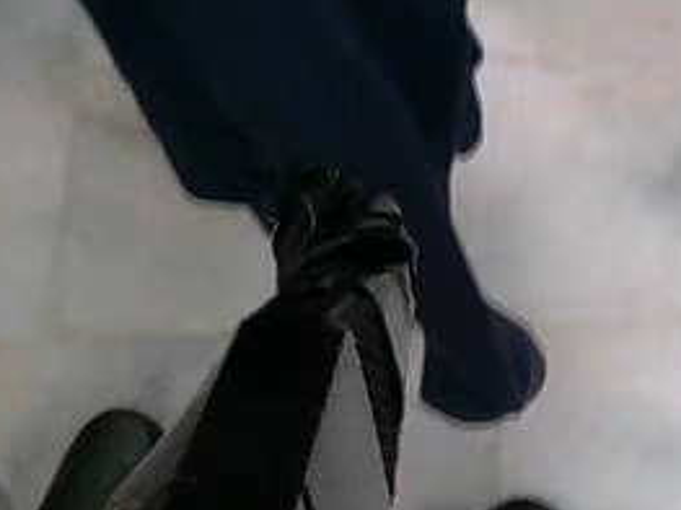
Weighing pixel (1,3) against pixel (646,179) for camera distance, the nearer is pixel (646,179).
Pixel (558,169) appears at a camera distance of 0.695 metres.
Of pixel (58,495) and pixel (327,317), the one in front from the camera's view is pixel (327,317).
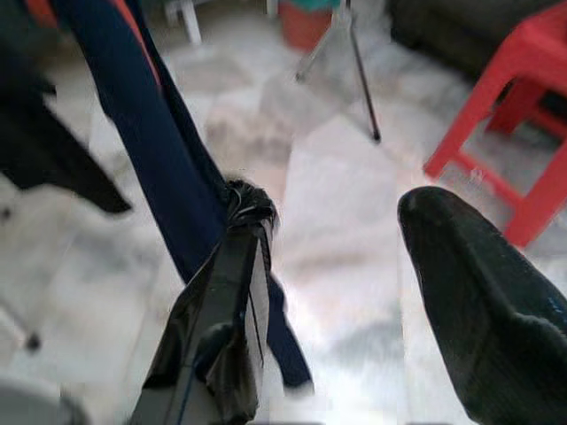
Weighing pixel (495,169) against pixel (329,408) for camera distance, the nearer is pixel (329,408).
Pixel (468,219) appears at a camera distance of 0.076 metres.
